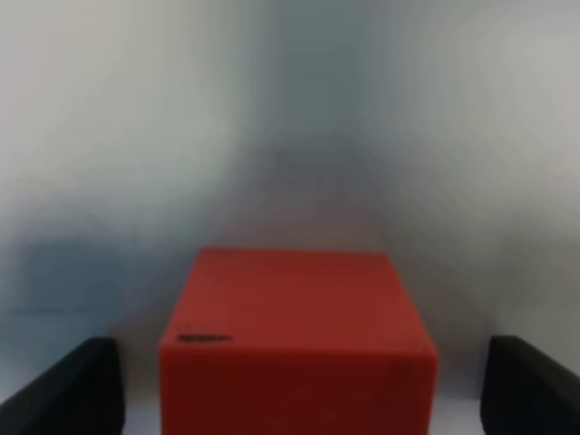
Q1. Does the gap between the lens and the surface at (x=370, y=113) exceed 20cm?
A1. No.

Q2. The surface at (x=488, y=153) is how far from the camera? A rough figure will do.
A2. 12cm, roughly.

Q3. Please tell me the depth of the surface at (x=163, y=120) as seen from the camera. A rough figure will do.
A3. 11cm from the camera.

Q4. Depth to the surface at (x=463, y=181), please. A rough figure will do.
A4. It's roughly 12cm from the lens.

Q5. Distance from camera to the surface at (x=149, y=140): does it exceed 6cm?
A5. Yes.

Q6. Estimate the distance from the camera to the surface at (x=99, y=379). A rough figure will do.
A6. Close to 11cm.

Q7. Estimate the real-world distance between the surface at (x=488, y=153) and the surface at (x=285, y=108). A rough figure will do.
A7. About 4cm apart.

